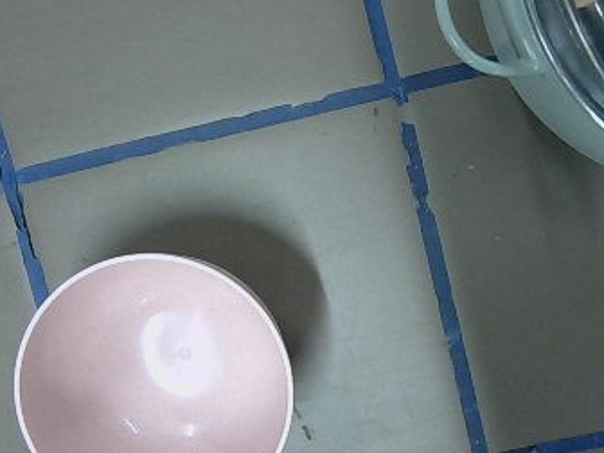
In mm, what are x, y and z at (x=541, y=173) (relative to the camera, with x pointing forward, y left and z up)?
(488, -143, 32)

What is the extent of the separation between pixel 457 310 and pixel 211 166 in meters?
0.173

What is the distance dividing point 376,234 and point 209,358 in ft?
0.415

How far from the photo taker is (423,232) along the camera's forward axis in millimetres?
501

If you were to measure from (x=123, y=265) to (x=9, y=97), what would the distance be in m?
0.132

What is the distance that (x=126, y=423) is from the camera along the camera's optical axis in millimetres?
524

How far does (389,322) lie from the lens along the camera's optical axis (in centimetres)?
51.2

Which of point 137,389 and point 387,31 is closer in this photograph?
point 387,31

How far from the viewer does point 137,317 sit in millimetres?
520

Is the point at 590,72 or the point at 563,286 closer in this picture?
the point at 590,72

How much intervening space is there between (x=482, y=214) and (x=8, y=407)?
31.8cm

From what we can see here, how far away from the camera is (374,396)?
52.1 cm

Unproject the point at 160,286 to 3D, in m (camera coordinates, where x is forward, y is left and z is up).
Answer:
(0.511, 0.083, -0.036)

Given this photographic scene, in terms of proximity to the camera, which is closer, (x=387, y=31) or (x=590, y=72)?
(x=590, y=72)

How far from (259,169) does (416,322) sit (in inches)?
5.24

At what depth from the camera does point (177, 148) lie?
0.508 meters

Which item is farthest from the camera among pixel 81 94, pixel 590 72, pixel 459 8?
pixel 81 94

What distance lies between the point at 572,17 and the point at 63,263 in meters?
0.336

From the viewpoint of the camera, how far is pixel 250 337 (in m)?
0.500

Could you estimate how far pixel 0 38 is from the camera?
50.8 cm

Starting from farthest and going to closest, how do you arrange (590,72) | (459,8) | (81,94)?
(81,94) > (459,8) > (590,72)

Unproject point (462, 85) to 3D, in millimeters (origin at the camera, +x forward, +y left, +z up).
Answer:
(484, -95, 84)

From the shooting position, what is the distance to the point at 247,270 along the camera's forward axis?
0.516 m
